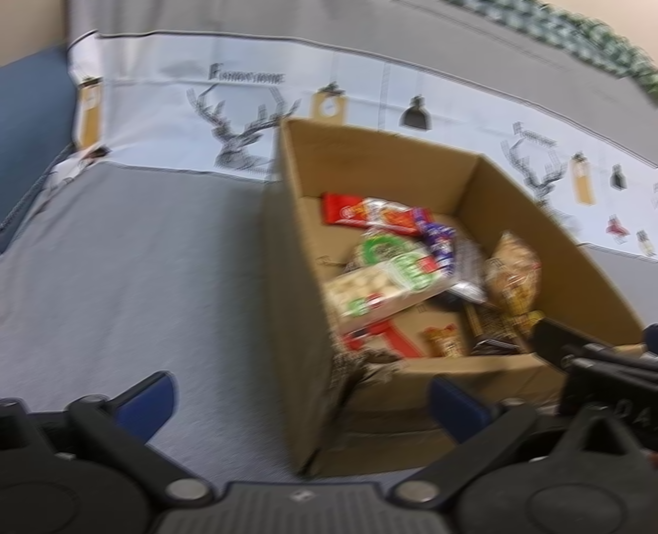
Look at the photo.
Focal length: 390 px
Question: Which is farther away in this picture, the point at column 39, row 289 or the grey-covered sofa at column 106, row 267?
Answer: the grey-covered sofa at column 106, row 267

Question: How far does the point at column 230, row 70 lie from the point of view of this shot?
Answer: 59.9 centimeters

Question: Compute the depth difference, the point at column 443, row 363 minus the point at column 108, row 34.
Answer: -32.8 centimeters

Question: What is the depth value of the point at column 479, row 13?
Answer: 65.0 centimeters

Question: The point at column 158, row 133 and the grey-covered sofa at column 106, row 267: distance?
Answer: 33.6 centimeters

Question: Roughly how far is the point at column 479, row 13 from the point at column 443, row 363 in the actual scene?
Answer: 79.4 centimeters

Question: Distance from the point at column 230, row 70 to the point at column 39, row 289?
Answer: 48.4 centimeters

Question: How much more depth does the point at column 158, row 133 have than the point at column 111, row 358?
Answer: 31.9 centimeters

